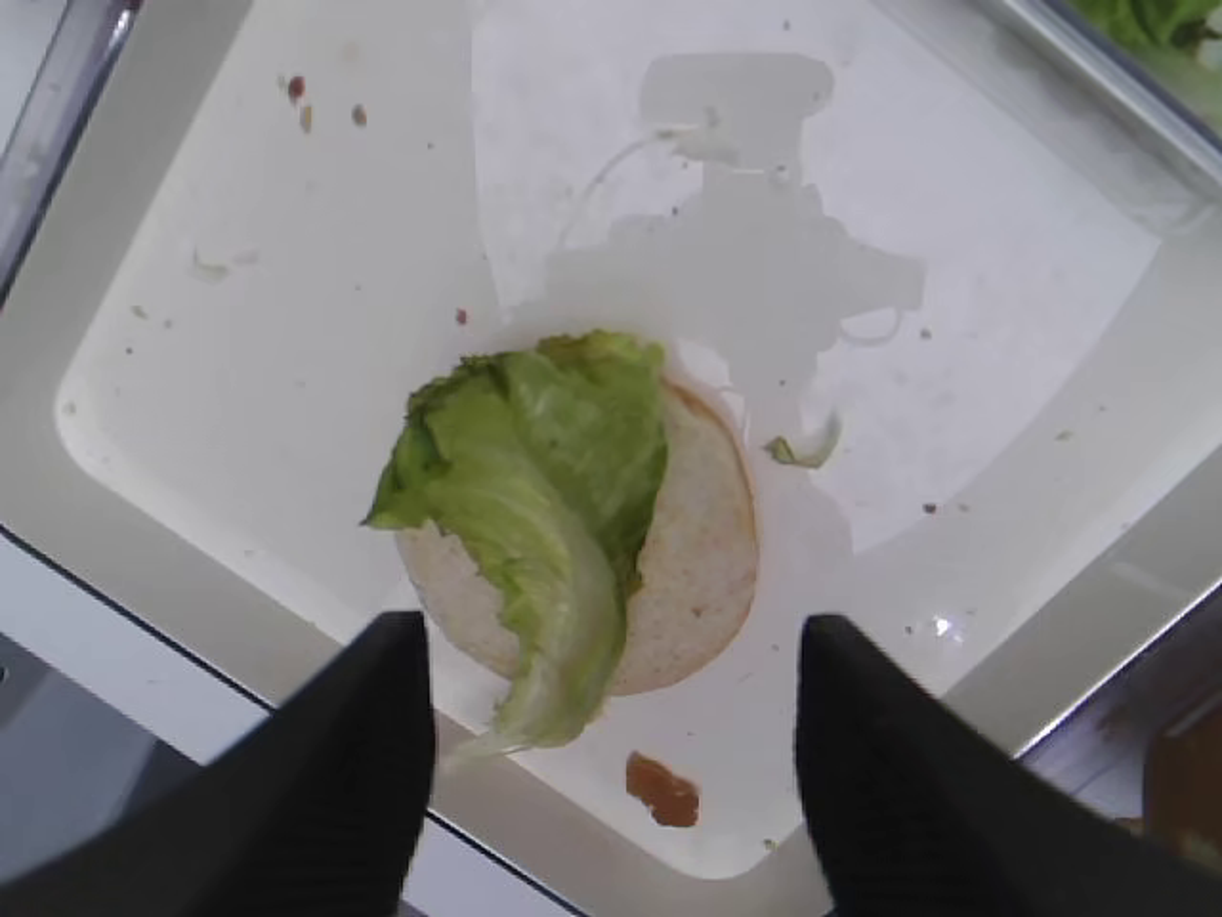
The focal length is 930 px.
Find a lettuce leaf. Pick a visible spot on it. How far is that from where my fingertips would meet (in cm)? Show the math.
Where the fingertips would meet: at (615, 687), depth ≈ 11.9 cm
Lettuce leaf: at (531, 449), depth ≈ 18.9 cm
Forward = object depth − fingertip depth = 18.9 − 11.9 = 7.0 cm
Right of the fingertips ≈ -1.7 cm
Down from the fingertips ≈ -2.9 cm
Straight-line distance = √(forward² + right² + down²) = √(7.0² + (-1.7)² + (-2.9)²) = 7.8 cm
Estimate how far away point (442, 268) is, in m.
0.222
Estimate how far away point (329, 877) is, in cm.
8.3
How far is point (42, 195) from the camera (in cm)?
21.6
